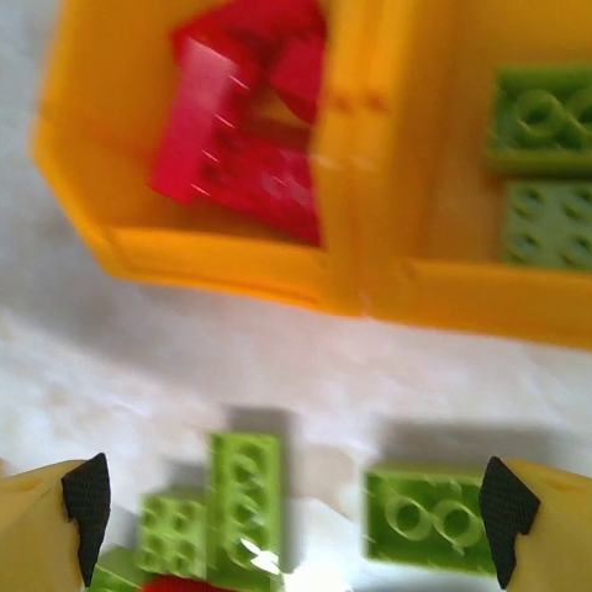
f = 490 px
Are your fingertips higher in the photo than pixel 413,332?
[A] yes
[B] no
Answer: B
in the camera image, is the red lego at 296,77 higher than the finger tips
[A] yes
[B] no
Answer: A
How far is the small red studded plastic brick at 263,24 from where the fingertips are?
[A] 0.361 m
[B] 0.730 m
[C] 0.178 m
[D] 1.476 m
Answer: C
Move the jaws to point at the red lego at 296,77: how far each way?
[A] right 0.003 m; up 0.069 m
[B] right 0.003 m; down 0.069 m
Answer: A
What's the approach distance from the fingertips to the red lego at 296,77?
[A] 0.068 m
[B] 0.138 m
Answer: B
